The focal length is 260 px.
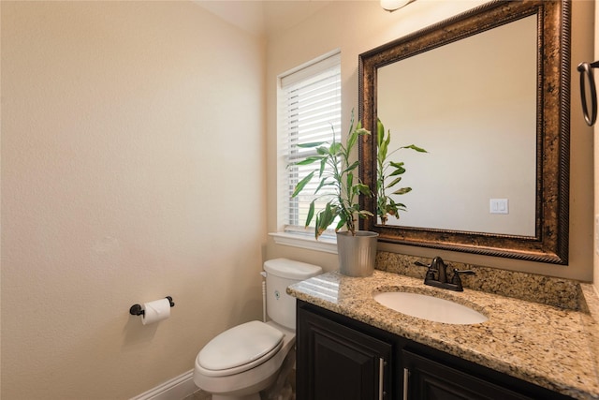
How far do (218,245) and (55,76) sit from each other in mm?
1239

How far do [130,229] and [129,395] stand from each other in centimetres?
92

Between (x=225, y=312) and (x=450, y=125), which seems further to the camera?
(x=225, y=312)

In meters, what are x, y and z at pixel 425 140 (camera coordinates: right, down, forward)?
(0.64, -0.30, 1.33)

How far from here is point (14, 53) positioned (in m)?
1.15

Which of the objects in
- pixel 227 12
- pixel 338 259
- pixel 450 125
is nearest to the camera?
pixel 450 125

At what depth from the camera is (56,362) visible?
4.13 ft

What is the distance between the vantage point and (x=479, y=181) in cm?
117

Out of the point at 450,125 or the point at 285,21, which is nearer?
the point at 450,125

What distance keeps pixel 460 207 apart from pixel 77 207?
1852mm

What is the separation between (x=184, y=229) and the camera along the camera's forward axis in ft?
5.54

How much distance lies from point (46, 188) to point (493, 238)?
203 cm

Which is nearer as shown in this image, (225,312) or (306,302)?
(306,302)

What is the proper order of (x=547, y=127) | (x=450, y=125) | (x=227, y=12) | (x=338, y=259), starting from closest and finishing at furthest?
(x=547, y=127) < (x=450, y=125) < (x=338, y=259) < (x=227, y=12)

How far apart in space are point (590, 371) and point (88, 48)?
7.29 feet

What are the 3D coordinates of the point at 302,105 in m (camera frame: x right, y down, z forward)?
(0.02, -0.72, 2.01)

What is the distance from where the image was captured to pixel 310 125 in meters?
1.96

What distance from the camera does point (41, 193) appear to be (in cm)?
122

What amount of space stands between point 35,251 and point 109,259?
29 centimetres

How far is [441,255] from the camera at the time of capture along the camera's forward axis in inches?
50.4

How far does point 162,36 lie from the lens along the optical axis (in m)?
1.58

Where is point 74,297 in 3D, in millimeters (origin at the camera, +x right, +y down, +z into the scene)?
(-1113, 481, 1304)

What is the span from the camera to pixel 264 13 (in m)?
2.04
